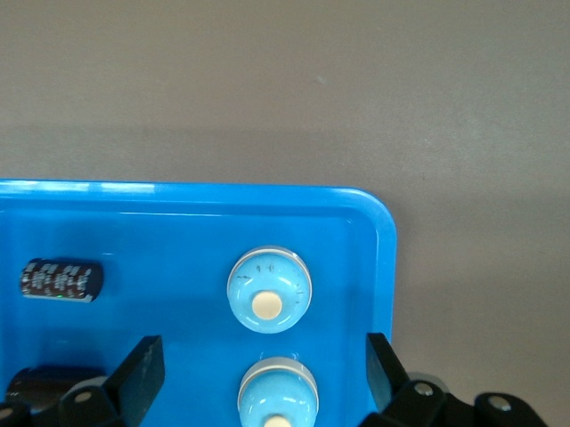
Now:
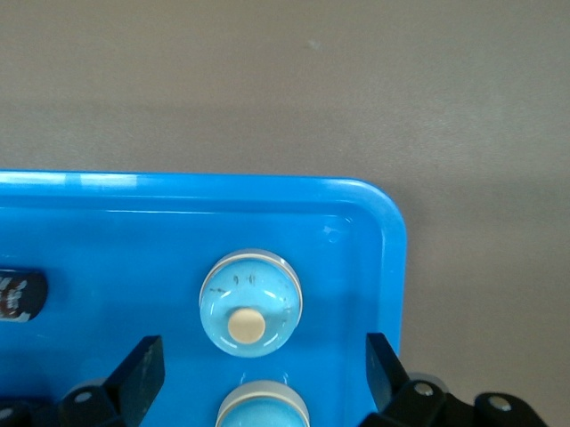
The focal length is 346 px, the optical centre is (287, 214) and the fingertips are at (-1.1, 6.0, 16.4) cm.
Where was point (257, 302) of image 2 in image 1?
[275, 286]
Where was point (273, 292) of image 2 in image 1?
[288, 279]
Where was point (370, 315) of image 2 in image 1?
[367, 303]
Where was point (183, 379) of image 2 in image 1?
[211, 354]
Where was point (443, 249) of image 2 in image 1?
[430, 247]
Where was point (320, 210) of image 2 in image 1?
[326, 213]
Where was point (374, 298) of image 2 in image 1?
[371, 289]
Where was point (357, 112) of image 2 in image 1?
[357, 133]
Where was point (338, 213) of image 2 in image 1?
[341, 216]
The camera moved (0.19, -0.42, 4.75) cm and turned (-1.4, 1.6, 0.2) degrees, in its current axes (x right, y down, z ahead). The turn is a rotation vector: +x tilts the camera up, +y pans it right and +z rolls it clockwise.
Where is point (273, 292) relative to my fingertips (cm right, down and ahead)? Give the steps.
Match in image 1: (288, 279)
Lens distortion: small
Without the rotation = (288, 279) rotated by (1.4, -1.6, -0.2) degrees = (279, 270)
Shift in y = 270 - 292 = -22 px
Pixels from centre = 270 - 214 = 56 px
Depth = (focal length * move down - pixels from centre * move ahead) / shift = (346 * (-0.42) - 56 * 4.75) / (-22) = (-145.32 - 266) / (-22) = -411.32 / (-22) = 18.7 cm
Right of the camera = (x - centre x) * depth / focal length = (273 - 287) * 18.7 / 346 = -0.8 cm
Down from the camera = (y - centre y) * depth / focal length = (292 - 214) * 18.7 / 346 = 4.2 cm
Offset = (right, down, depth) - fingertips = (-0.8, 4.2, 18.7) - (-1.1, 6.0, 16.4) = (0.3, -1.8, 2.3) cm
If I closed now, would that point be between the fingertips? no
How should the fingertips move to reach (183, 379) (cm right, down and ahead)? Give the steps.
Match in image 1: (211, 354)
Lens distortion: small
Without the rotation = (211, 354) rotated by (1.4, -1.6, -0.2) degrees = (202, 345)
Shift in y = 345 - 379 = -34 px
Pixels from centre = 345 - 214 = 131 px
Depth = (focal length * move down - pixels from centre * move ahead) / shift = (346 * (-0.42) - 131 * 4.75) / (-34) = (-145.32 - 622.25) / (-34) = -767.57 / (-34) = 22.6 cm
Right of the camera ~ -6.9 cm
Down from the camera ~ 10.9 cm
Offset = (right, down, depth) - fingertips = (-6.9, 10.9, 22.6) - (-1.1, 6.0, 16.4) = (-5.8, 4.9, 6.2) cm
If I closed now, would that point be between the fingertips? no
